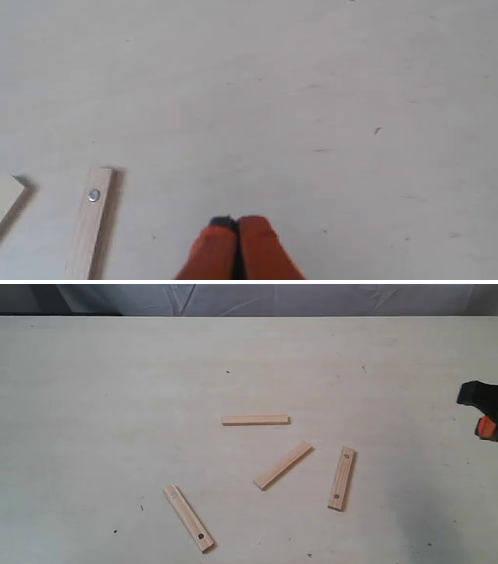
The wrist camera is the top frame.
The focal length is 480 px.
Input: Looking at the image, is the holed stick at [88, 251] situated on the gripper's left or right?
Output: left
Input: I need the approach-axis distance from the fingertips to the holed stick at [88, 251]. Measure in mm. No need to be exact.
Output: 161
